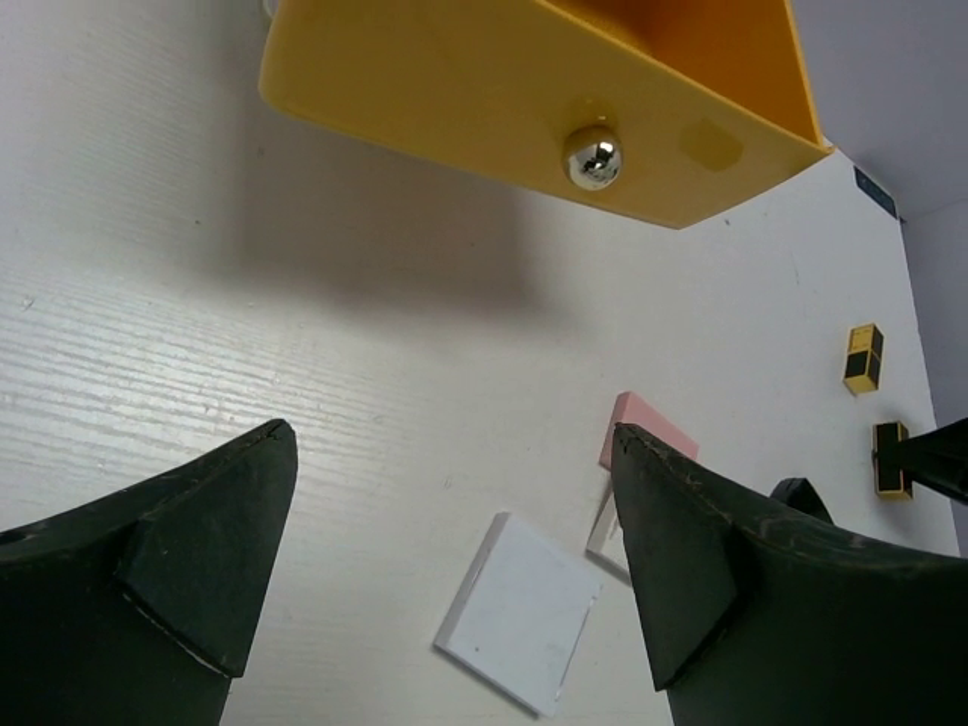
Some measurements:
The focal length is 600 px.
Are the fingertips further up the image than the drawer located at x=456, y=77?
No.
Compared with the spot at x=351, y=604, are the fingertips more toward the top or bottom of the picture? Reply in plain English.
The fingertips are closer to the top edge than the spot at x=351, y=604.
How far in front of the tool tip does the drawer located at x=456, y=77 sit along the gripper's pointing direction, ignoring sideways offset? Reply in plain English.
In the pointing direction, the distance still to close between the jaws and the drawer located at x=456, y=77 is 10.6 centimeters.
